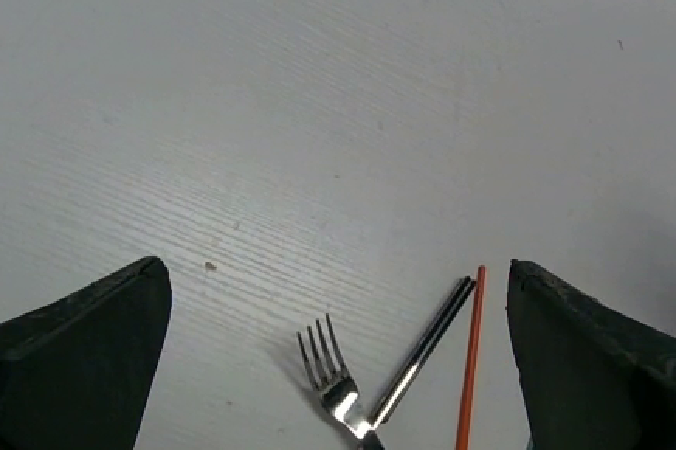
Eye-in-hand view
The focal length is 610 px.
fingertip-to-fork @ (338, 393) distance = 23.5 centimetres
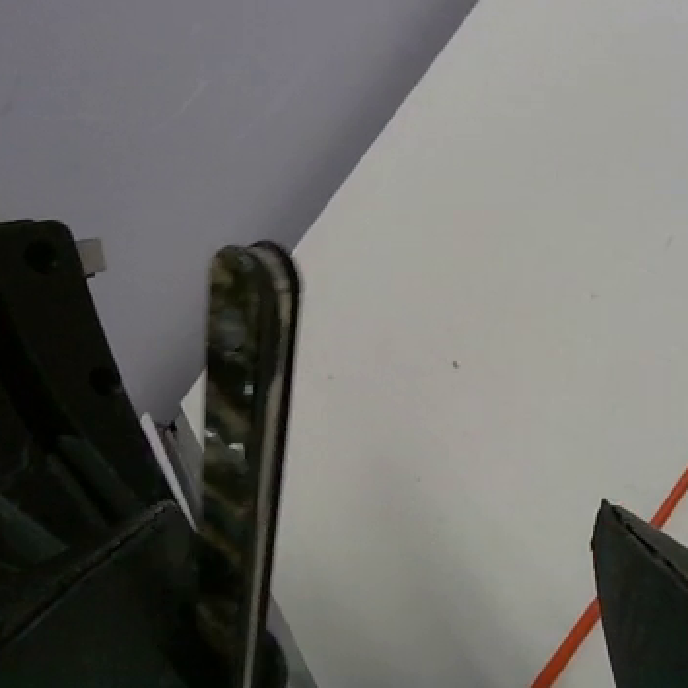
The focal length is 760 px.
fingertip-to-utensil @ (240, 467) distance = 3.6 centimetres
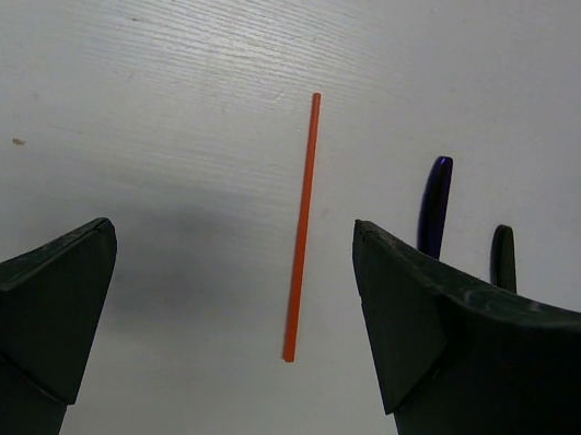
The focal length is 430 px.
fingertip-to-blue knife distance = 20.4 centimetres
